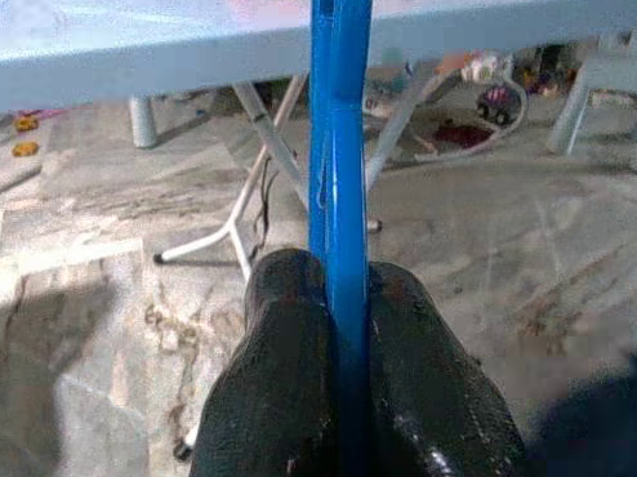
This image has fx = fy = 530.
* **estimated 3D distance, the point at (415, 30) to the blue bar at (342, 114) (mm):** 411
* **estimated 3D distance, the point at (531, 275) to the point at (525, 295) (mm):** 82
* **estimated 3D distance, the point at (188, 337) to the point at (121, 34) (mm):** 782
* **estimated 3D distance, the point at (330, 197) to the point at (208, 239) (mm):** 1168
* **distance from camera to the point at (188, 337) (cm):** 109.5
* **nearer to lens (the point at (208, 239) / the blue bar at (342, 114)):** blue bar at (342, 114)
